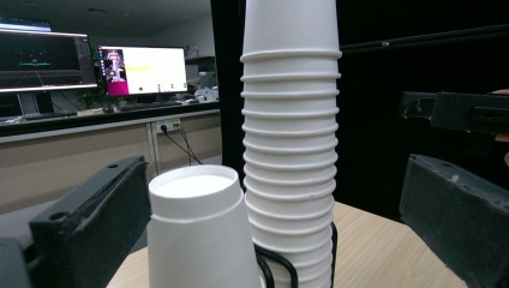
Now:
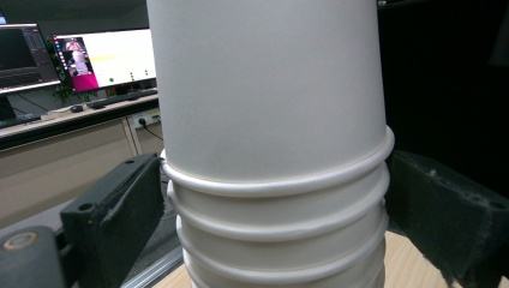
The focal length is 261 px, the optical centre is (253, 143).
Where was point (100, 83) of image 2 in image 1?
[130, 90]
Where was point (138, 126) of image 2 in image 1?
[159, 131]
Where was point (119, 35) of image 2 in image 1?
[154, 51]
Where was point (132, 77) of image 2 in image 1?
[159, 88]
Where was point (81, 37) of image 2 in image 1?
[121, 50]
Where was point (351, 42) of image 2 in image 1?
[324, 30]
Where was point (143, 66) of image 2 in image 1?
[170, 79]
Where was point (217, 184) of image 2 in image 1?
[273, 75]
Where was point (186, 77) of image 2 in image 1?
[267, 37]
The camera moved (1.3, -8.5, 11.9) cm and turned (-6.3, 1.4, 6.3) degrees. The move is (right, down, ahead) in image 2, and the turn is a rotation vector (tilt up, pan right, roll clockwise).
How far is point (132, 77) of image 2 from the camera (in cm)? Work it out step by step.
Match in image 1: (159, 88)
Lens distortion: small
With the camera's turn undone = (159, 88) rotated by (6.3, -1.4, -6.3) degrees = (142, 68)
Shift in x = 142 − 132 = 10 px
Pixels from centre = 142 − 253 = -111 px
Depth = (focal length × move right − pixels from centre × move ahead) / shift = (261 × 1.3 − (-111) × 11.9) / 10 = (339.3 − (-1320.9)) / 10 = 1660.2 / 10 = 166.0 cm
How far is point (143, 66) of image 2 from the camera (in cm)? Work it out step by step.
Match in image 1: (170, 79)
Lens distortion: small
With the camera's turn undone = (170, 79) rotated by (6.3, -1.4, -6.3) degrees = (152, 57)
Shift in x = 152 − 143 = 9 px, too small to triangulate
Estimated depth ≈ 170.5 cm
